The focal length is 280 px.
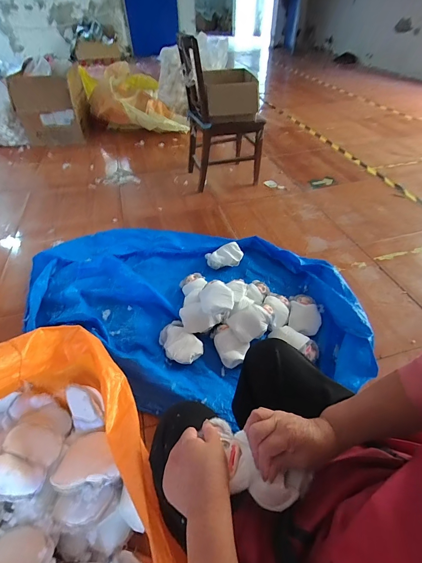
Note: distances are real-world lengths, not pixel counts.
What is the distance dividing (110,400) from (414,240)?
63.86 inches

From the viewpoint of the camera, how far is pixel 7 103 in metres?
2.07

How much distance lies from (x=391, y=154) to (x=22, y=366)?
2.73m

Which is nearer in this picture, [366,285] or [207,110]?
[366,285]

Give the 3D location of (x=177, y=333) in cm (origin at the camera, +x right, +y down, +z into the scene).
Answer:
(-12.3, 19.4, 103.3)

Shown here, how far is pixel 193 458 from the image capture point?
376 mm

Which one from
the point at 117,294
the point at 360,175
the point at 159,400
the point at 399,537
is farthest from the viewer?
the point at 360,175

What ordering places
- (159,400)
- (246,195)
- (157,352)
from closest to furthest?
(159,400), (157,352), (246,195)

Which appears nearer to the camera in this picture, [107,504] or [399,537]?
[399,537]

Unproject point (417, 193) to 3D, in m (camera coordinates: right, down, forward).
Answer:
(1.363, -0.580, 1.840)

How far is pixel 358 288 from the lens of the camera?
4.162 ft

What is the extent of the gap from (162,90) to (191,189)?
123.4 cm

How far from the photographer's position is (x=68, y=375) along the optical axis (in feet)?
2.92

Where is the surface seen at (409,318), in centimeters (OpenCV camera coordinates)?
(80.4, 15.1, 113.2)

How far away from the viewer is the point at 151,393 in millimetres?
896

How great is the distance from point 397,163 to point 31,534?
2781 millimetres

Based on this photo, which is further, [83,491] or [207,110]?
[207,110]

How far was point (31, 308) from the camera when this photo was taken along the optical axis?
1128 mm

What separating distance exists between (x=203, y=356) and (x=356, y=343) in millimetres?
531

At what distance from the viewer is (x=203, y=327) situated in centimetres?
104.7

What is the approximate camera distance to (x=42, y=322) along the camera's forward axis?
1.09m

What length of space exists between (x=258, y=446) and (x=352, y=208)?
1676mm

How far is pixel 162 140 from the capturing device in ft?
7.92
